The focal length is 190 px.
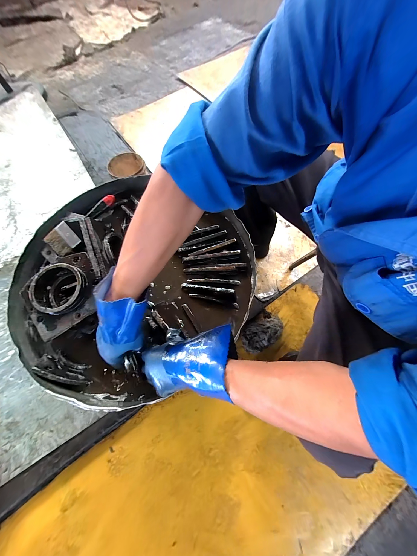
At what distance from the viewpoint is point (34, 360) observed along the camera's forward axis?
411mm

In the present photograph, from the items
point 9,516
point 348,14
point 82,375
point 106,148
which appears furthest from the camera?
point 106,148

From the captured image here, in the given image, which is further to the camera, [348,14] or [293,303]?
[293,303]

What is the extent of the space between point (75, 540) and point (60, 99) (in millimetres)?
2778

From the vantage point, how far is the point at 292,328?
80.9cm

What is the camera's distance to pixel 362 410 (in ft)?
0.63

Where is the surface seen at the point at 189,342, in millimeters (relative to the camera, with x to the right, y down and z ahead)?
(-34, 112, 334)

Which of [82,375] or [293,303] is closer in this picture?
[82,375]

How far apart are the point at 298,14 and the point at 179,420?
0.93m

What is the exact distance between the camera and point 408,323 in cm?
23.1

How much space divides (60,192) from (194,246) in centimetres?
107.0

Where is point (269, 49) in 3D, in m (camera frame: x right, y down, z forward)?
(0.053, -0.196, 0.166)

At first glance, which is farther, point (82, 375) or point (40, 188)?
point (40, 188)

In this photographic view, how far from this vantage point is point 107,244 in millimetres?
407

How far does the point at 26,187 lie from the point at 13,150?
0.996 ft

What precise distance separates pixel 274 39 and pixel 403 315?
0.32m

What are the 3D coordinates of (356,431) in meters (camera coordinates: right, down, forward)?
(0.151, 0.157, 0.196)

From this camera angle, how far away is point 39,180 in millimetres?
1110

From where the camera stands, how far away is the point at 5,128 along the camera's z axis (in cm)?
119.3

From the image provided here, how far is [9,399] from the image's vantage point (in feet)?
2.31

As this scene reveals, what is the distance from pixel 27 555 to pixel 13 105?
212.7 cm

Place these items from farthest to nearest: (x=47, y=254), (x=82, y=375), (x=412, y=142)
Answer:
(x=47, y=254) → (x=82, y=375) → (x=412, y=142)

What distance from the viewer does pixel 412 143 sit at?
16.4cm
